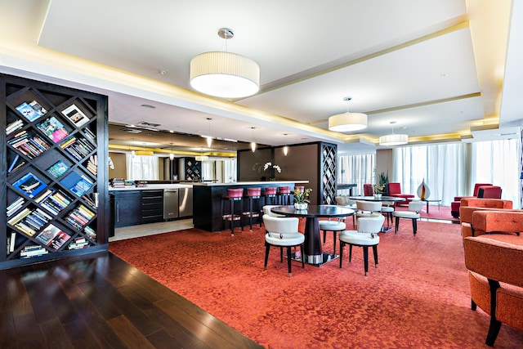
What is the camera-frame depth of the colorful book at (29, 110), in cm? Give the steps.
Edge pixels: (18, 105), (37, 118)
Real size across the view ≈ 30.7 cm
Apparent size = √((37 − 18)² + (118 − 105)²) = 23 px
Focal length ≈ 260 px
Depth = focal length × real size ÷ apparent size = 260 × 30.7 ÷ 23 = 347.0 cm
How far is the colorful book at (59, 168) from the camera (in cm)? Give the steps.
Edge pixels: (50, 175), (65, 162)
Real size across the view ≈ 27.2 cm
Apparent size = √((65 − 50)² + (175 − 162)²) = 20 px
Depth = focal length × real size ÷ apparent size = 260 × 27.2 ÷ 20 = 353.6 cm
